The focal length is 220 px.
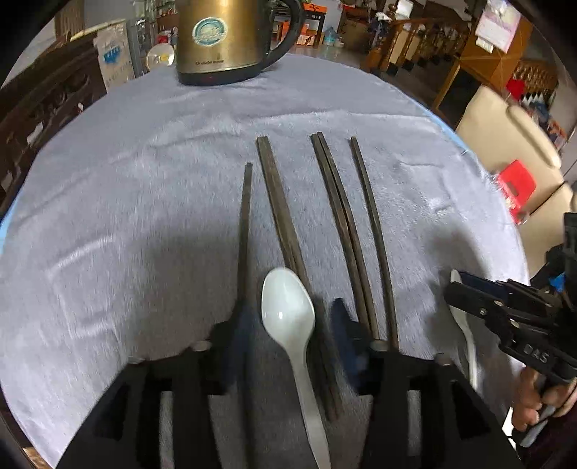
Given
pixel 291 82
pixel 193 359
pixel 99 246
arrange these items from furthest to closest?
pixel 291 82, pixel 99 246, pixel 193 359

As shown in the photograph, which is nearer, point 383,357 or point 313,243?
point 383,357

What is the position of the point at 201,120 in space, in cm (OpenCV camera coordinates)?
(-10.1, -14.9, 21.4)

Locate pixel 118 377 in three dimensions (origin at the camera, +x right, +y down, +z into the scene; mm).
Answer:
(-62, 47, 52)

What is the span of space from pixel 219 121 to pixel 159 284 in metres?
0.189

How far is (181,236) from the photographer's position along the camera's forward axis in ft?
0.488

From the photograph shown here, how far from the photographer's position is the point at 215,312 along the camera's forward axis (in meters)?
0.130

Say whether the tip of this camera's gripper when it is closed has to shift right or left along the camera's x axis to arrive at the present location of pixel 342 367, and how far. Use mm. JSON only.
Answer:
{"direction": "right", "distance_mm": 35}

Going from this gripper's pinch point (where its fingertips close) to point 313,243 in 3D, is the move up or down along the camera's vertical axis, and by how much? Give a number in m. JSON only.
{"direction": "up", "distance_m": 0.038}

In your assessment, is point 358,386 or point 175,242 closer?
point 358,386

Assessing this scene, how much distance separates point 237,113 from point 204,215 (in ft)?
0.501

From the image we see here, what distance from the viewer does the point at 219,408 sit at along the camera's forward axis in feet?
0.336

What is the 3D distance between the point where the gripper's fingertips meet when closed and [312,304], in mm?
15

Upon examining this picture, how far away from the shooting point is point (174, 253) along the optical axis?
0.142 m

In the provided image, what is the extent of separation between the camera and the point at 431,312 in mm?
147

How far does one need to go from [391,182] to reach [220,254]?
17.9 centimetres

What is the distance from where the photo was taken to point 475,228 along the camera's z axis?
0.656 feet

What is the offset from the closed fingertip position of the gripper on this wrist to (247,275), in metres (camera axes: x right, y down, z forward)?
(-0.027, -0.017, 0.013)

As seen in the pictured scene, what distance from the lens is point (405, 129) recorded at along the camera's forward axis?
0.883 ft

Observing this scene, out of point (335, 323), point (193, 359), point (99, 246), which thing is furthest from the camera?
point (99, 246)

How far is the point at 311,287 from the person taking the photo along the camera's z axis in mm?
145

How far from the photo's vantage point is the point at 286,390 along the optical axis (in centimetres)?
11.4

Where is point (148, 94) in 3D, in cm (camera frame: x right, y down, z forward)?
(-23.5, -25.7, 24.8)

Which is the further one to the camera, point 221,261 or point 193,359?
point 221,261

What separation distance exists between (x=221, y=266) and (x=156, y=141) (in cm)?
17.0

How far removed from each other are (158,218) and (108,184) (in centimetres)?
8.8

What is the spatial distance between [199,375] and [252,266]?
0.091 metres
